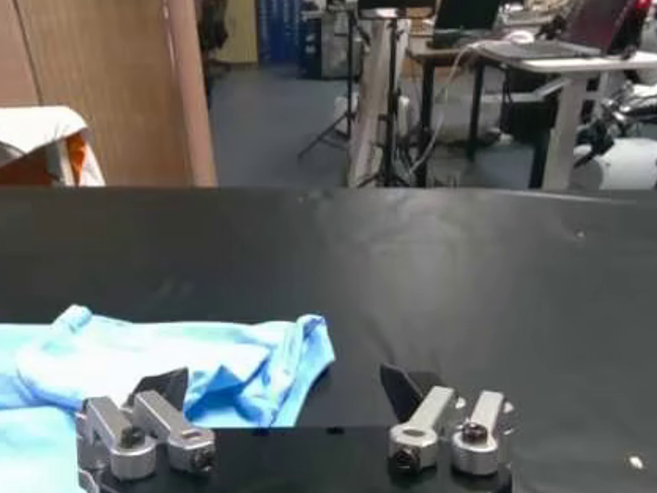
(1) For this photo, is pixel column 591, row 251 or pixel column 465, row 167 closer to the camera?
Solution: pixel column 591, row 251
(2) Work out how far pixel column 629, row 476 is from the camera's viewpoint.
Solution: It's 273 millimeters away.
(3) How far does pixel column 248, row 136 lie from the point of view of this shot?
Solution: That's 3902 millimeters.
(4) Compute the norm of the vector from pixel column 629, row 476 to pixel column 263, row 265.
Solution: roughly 298 millimeters
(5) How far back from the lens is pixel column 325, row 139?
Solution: That's 3782 millimeters.
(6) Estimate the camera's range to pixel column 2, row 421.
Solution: Roughly 267 millimeters from the viewpoint.
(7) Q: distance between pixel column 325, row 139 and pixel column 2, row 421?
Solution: It comes to 3624 millimeters.
